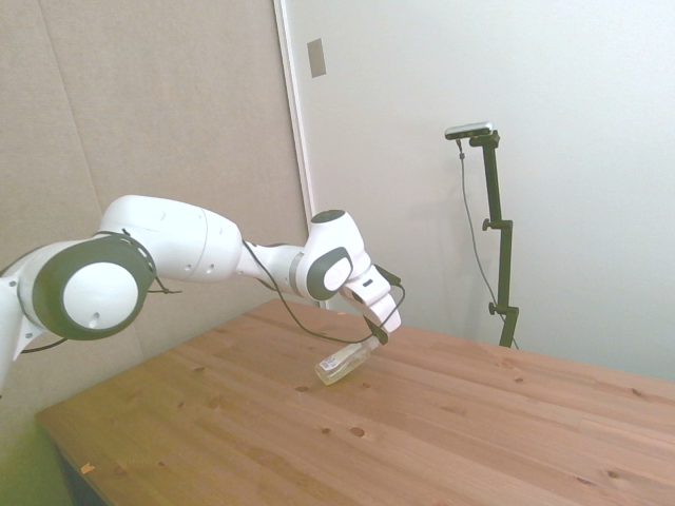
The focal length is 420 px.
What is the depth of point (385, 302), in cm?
80.4
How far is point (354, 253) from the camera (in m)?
0.79
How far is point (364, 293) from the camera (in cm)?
79.7
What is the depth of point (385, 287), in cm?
79.9
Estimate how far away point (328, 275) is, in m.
0.73
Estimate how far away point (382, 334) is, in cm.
93.0
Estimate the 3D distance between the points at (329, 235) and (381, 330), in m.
0.28
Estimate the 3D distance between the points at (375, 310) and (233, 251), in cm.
32.7
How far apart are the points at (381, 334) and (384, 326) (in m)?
0.12
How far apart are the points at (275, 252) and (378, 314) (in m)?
0.23
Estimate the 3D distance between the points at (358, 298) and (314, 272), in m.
0.13
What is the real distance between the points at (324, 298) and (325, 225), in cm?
13.4
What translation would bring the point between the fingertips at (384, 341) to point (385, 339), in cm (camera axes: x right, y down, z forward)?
0.1, -0.5, -1.2
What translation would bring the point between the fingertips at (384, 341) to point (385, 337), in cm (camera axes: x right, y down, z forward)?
0.1, -1.0, -1.5
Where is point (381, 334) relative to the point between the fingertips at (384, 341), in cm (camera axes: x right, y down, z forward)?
-1.0, -2.0, -2.9
